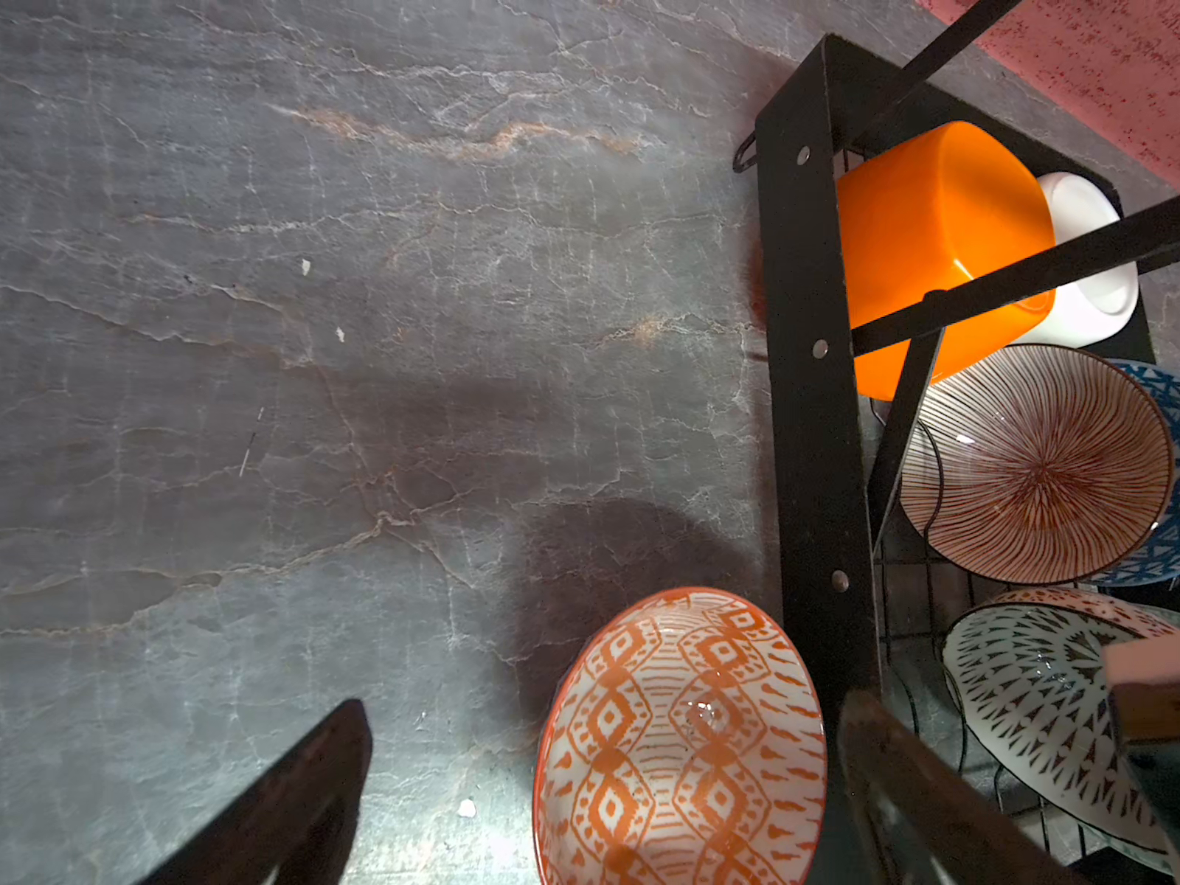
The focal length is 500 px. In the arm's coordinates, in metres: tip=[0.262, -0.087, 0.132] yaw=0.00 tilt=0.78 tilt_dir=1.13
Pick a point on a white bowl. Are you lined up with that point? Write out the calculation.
White bowl: at (1094, 305)
Spot straight below the gripper: (490, 634)
Offset right in the picture ≈ 0.329 m
Offset up in the picture ≈ 0.164 m
Picture right, in the arm's axes = (cos(yaw), sin(yaw)) = (cos(0.00), sin(0.00)) = (1.000, 0.000)
Picture up, in the arm's axes = (-sin(yaw), cos(yaw)) = (0.000, 1.000)
Move = offset right × picture right + offset up × picture up = 0.329 × (1.000, 0.000) + 0.164 × (0.000, 1.000) = (0.329, 0.164) m
Goal = tip + move = (0.262, -0.087) + (0.329, 0.164) = (0.591, 0.077) m
Length of the move = √(0.329² + 0.164²) = 0.368 m
Lined up (within 0.02 m)? 0.368 ≥ 0.02, so no
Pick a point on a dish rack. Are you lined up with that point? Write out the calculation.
Dish rack: at (873, 594)
Spot straight below the gripper: (490, 634)
Offset right in the picture ≈ 0.131 m
Offset up in the picture ≈ 0.016 m
Picture right, in the arm's axes = (cos(yaw), sin(yaw)) = (cos(0.00), sin(0.00)) = (1.000, 0.000)
Picture up, in the arm's axes = (-sin(yaw), cos(yaw)) = (0.000, 1.000)
Move = offset right × picture right + offset up × picture up = 0.131 × (1.000, 0.000) + 0.016 × (0.000, 1.000) = (0.131, 0.016) m
Goal = tip + move = (0.262, -0.087) + (0.131, 0.016) = (0.393, -0.071) m
Length of the move = √(0.131² + 0.016²) = 0.132 m
Lined up (within 0.02 m)? 0.132 ≥ 0.02, so no
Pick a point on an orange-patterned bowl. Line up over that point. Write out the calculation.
Orange-patterned bowl: at (681, 757)
Spot straight below the gripper: (490, 634)
Offset right in the picture ≈ 0.082 m
Offset up in the picture ≈ -0.050 m
Picture right, in the arm's axes = (cos(yaw), sin(yaw)) = (cos(0.00), sin(0.00)) = (1.000, 0.000)
Picture up, in the arm's axes = (-sin(yaw), cos(yaw)) = (0.000, 1.000)
Move = offset right × picture right + offset up × picture up = 0.082 × (1.000, 0.000) + (-0.050) × (0.000, 1.000) = (0.082, -0.050) m
Goal = tip + move = (0.262, -0.087) + (0.082, -0.050) = (0.344, -0.137) m
Length of the move = √(0.082² + (-0.050)²) = 0.096 m
Lined up before moving (within 0.02 m)? 0.096 ≥ 0.02, so no
